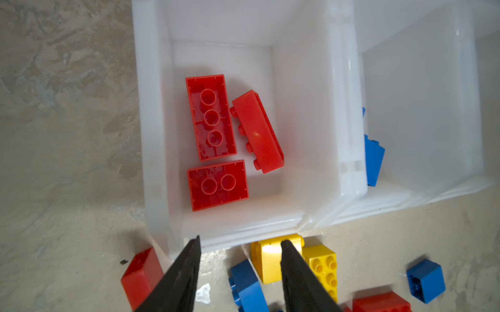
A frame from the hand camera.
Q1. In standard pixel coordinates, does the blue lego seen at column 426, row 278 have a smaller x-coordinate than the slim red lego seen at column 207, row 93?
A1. no

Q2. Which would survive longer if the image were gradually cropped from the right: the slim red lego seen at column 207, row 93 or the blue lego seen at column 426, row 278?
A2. the slim red lego

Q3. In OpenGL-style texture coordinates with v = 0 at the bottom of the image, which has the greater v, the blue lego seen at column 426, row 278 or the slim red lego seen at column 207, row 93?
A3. the slim red lego

